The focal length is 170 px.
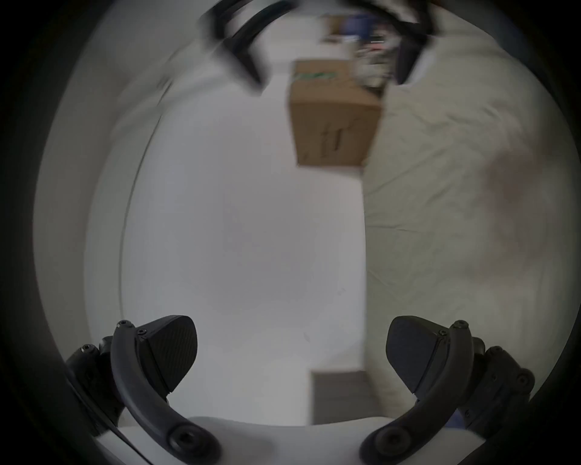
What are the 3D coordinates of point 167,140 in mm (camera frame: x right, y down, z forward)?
(-1509, -1139, 1540)

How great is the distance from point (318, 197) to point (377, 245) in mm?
520

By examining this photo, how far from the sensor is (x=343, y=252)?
1.098 m

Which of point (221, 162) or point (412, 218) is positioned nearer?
point (412, 218)

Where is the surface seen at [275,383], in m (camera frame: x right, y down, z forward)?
(-0.116, 1.160, 0.992)

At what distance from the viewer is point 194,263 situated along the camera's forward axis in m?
1.240

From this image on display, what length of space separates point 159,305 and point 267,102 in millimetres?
2249

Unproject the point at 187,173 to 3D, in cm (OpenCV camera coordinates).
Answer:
(-98.8, -56.7, 138.3)

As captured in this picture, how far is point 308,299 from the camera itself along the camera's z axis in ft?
3.547

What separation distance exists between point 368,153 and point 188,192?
1.474 metres

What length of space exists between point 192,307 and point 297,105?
5.174 feet

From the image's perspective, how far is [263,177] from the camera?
1.260 m

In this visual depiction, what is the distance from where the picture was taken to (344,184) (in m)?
1.171

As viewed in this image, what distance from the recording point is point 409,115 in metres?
0.409

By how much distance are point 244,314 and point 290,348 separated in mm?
413

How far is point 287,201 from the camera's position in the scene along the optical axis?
1.209 meters

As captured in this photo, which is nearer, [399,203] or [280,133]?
[399,203]

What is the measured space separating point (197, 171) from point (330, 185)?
1179 mm

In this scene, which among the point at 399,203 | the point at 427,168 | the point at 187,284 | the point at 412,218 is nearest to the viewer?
the point at 427,168

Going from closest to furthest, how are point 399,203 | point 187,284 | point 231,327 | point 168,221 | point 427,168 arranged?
point 427,168
point 399,203
point 231,327
point 187,284
point 168,221

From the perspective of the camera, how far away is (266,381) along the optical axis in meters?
1.003

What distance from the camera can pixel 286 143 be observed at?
1271 mm

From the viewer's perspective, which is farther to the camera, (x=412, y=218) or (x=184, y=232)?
(x=184, y=232)
